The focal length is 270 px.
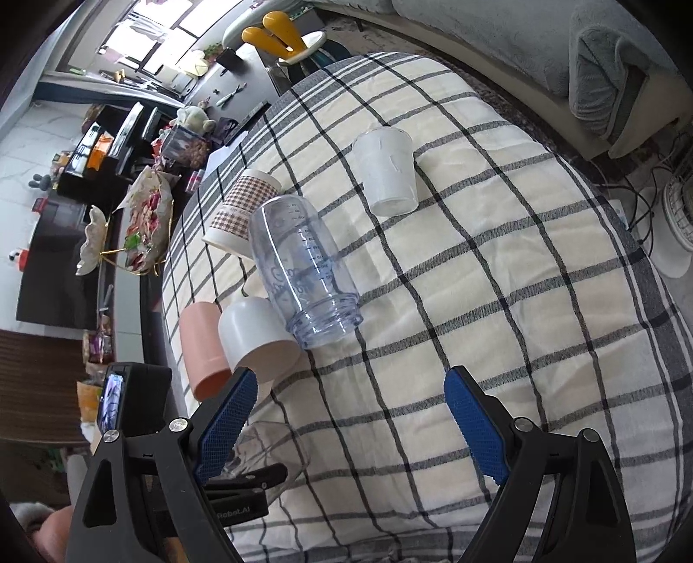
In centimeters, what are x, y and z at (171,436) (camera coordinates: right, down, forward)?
(-5.6, 4.3, 6.1)

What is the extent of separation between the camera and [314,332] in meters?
0.201

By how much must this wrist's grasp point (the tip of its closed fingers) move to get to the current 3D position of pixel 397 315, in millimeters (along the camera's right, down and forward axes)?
(37, -23, 81)

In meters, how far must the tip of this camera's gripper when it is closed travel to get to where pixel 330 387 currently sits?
0.112

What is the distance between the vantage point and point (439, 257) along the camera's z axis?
199 mm

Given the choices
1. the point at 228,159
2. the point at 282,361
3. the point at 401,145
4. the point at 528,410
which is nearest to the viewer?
the point at 528,410

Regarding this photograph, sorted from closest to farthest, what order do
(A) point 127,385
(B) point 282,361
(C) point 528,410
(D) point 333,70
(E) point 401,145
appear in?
(A) point 127,385
(C) point 528,410
(E) point 401,145
(B) point 282,361
(D) point 333,70

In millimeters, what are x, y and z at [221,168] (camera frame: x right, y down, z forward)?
(-220, -222, 381)

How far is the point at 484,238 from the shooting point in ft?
0.599

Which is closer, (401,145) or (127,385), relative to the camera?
(127,385)

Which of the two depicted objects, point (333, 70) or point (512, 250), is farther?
point (333, 70)

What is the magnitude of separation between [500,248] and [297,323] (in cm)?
16.5

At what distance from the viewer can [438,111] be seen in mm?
210

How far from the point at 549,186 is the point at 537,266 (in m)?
0.071

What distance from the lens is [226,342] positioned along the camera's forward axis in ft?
0.713

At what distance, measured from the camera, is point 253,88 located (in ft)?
1.936

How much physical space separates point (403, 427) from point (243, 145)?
1.471 ft

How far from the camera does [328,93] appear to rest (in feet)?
0.933

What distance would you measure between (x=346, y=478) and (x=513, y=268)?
0.231m

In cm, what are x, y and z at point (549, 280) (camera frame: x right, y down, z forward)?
(14.5, -1.3, 15.5)

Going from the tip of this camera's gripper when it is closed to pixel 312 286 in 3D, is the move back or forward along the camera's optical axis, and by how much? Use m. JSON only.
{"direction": "forward", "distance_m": 0.063}

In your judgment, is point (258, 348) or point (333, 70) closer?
point (258, 348)

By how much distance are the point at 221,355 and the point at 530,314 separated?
272mm

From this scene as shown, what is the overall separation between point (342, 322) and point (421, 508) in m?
0.182

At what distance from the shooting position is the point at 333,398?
0.228 m

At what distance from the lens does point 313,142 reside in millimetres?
282

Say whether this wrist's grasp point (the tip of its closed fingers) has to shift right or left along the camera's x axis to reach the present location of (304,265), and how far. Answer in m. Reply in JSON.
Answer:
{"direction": "left", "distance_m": 0.035}
